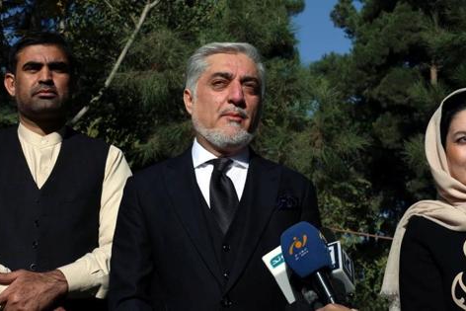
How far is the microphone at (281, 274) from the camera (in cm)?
303.3
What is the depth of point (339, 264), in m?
2.900
